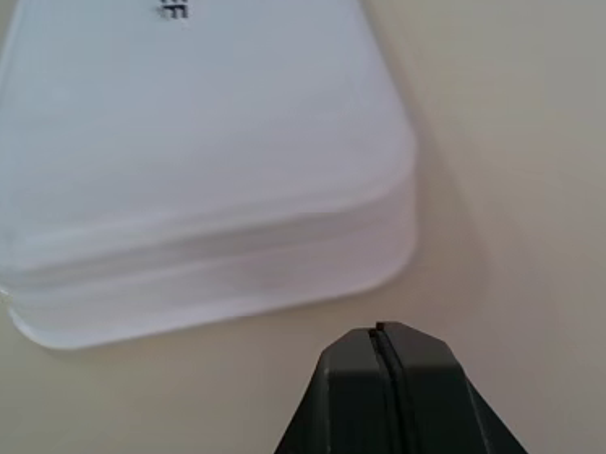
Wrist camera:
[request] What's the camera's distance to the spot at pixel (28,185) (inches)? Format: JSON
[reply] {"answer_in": 4.5}
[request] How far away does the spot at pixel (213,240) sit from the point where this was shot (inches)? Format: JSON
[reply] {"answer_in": 4.3}
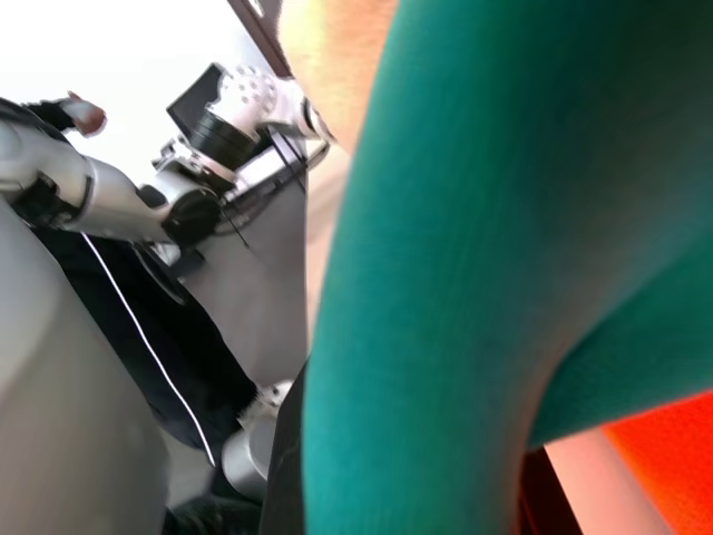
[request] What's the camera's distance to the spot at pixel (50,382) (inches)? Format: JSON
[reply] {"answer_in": 8.7}
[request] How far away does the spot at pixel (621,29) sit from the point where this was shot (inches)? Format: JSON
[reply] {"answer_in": 1.7}
